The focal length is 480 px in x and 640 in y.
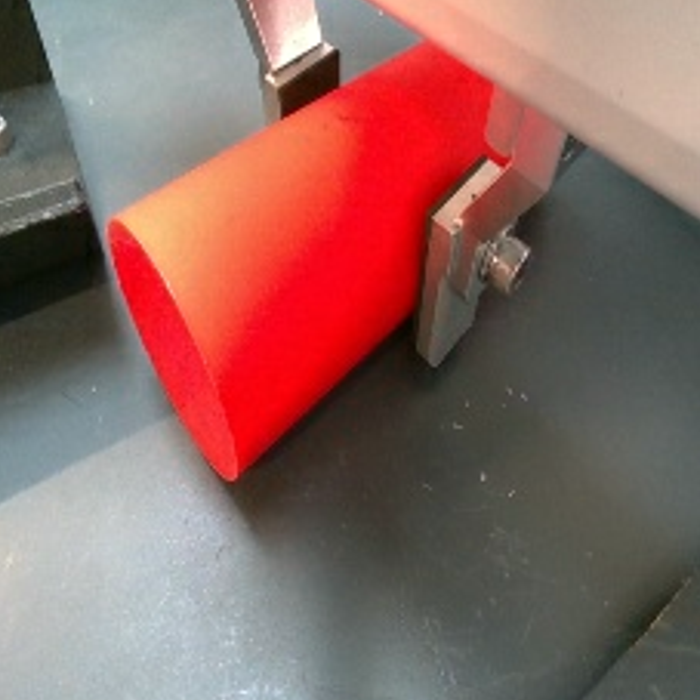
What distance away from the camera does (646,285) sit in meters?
0.165

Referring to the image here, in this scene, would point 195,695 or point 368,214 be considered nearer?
point 195,695

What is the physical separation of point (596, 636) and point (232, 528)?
0.283 feet

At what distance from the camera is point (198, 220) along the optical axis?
106mm

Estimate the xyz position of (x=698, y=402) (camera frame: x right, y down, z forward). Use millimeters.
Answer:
(104, 12, 142)

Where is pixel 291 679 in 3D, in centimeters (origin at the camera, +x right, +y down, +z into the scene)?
(-1.2, 5.2, 10.0)

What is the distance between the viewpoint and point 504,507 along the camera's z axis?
0.122 metres

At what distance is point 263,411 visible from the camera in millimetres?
112

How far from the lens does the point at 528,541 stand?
0.118 meters

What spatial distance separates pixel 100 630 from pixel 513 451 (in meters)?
0.105

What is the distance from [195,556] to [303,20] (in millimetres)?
124

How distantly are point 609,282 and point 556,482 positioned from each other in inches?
2.63

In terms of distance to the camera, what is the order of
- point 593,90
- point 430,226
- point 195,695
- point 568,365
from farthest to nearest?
point 568,365 → point 430,226 → point 195,695 → point 593,90

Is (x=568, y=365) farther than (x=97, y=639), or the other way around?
(x=568, y=365)

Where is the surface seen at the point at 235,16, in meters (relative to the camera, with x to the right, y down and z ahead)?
(-0.056, -0.122, 0.234)

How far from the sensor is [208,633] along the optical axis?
10.3 centimetres

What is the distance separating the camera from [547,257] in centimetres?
16.8

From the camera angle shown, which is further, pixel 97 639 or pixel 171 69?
pixel 171 69

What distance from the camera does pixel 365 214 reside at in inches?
4.66

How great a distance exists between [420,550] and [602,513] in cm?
4.9

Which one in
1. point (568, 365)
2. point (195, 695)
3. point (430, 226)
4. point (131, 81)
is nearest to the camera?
point (195, 695)

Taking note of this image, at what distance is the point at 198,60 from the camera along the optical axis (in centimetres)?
21.2

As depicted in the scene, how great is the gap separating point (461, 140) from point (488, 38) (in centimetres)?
6.4
